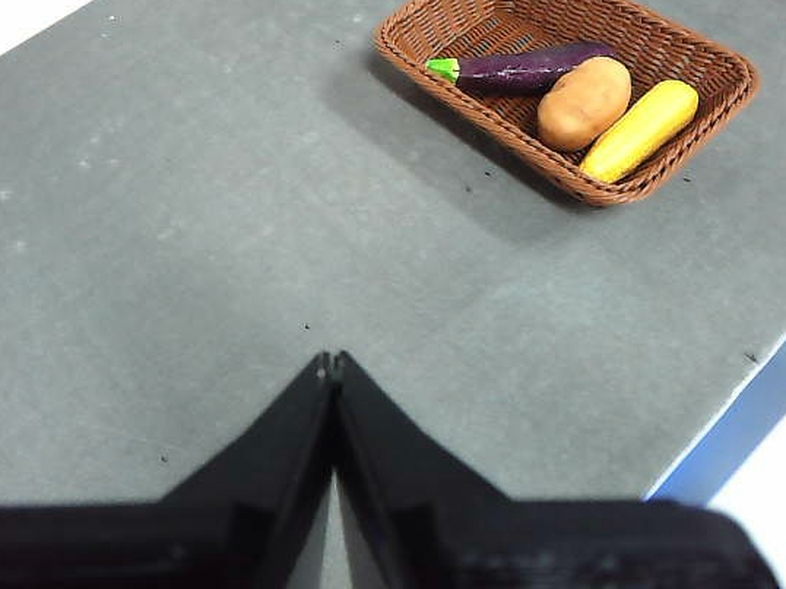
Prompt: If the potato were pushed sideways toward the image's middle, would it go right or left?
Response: Left

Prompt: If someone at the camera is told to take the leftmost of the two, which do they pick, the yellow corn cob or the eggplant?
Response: The eggplant

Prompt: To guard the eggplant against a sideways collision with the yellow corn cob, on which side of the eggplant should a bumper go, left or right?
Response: Right

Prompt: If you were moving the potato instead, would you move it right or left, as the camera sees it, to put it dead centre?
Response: Left

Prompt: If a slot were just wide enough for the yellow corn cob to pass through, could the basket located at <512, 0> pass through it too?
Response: No

